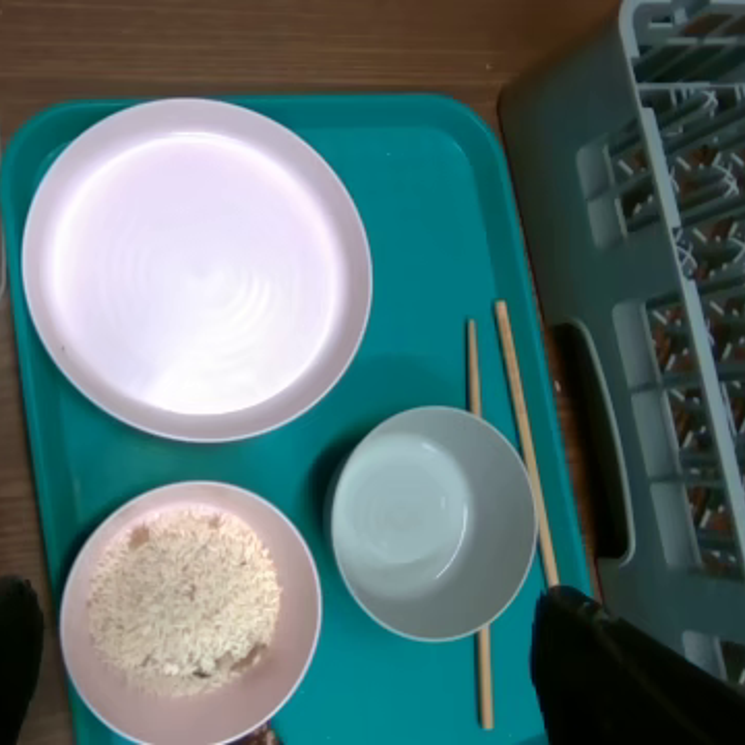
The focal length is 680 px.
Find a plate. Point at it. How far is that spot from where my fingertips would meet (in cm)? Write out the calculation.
Where the fingertips would meet: at (283, 612), depth ~ 9.5 cm
Plate: at (197, 267), depth ~ 37.1 cm
Ahead = object depth - fingertip depth = 37.1 - 9.5 = 27.6 cm
Right of the fingertips ~ -5.0 cm
Down from the fingertips ~ -9.2 cm
Total distance = sqrt(ahead**2 + right**2 + down**2) = sqrt(27.6**2 + (-5.0)**2 + (-9.2)**2) = 29.5 cm
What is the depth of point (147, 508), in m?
0.330
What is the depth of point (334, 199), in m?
0.385
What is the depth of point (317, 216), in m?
0.388
